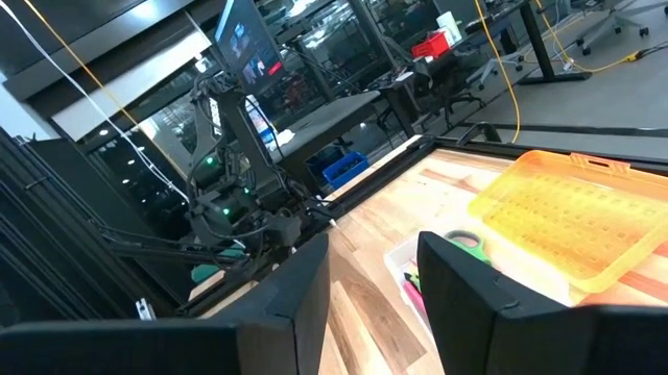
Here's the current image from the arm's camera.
sideways move needed to align with the tray at [576, 207]?
A) right 0.262 meters B) left 0.262 meters
Answer: A
What distance along the pointing axis separates the jaws from the tray at [576, 207]?
A) 0.166 meters B) 0.261 meters
Answer: B
